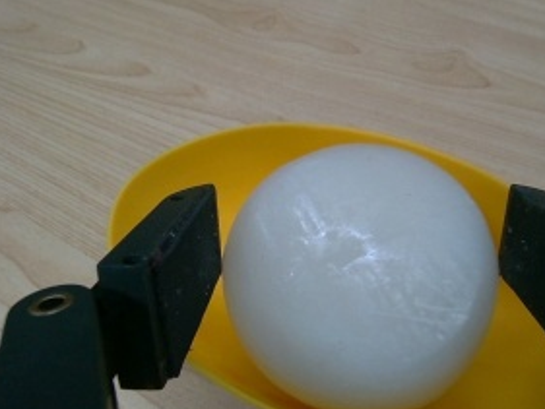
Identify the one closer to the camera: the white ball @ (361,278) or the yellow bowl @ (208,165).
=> the white ball
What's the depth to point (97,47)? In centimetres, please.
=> 25.1cm
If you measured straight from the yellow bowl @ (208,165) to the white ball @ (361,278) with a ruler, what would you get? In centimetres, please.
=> 7.4cm
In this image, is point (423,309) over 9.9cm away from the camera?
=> nope
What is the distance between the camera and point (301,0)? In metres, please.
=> 0.244m
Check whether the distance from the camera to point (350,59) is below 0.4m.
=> yep
